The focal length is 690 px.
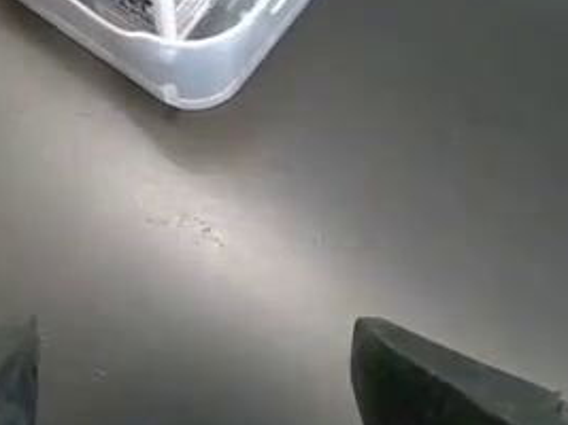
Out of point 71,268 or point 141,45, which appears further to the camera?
point 71,268

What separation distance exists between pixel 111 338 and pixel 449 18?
0.20 metres

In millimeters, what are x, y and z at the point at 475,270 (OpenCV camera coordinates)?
(73, 23, 293)

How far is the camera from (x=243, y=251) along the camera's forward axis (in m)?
0.29

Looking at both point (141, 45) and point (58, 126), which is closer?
point (141, 45)

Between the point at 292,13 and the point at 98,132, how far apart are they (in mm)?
97

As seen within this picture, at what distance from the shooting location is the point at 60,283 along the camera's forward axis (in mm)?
276

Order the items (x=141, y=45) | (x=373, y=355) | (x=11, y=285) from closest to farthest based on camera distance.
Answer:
(x=373, y=355) < (x=141, y=45) < (x=11, y=285)

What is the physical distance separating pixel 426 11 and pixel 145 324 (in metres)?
0.18

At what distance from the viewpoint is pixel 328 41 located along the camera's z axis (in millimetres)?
312

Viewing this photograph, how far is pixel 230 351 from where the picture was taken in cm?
27.7

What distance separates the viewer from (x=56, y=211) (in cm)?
28.3

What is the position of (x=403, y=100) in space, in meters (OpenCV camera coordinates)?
(0.048, -0.047, 0.308)

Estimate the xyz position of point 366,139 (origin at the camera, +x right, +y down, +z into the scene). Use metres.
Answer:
(0.032, -0.031, 0.303)

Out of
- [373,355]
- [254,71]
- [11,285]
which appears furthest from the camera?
[254,71]

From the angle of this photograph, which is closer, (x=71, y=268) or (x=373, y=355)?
(x=373, y=355)

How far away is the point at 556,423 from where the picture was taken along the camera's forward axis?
0.08 m

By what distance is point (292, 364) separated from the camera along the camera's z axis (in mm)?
278

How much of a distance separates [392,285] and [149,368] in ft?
0.34

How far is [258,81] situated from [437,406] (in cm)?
23.5

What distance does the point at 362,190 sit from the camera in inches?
11.70

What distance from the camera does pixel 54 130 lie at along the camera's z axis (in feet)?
0.96

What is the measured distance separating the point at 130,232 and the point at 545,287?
0.541ft
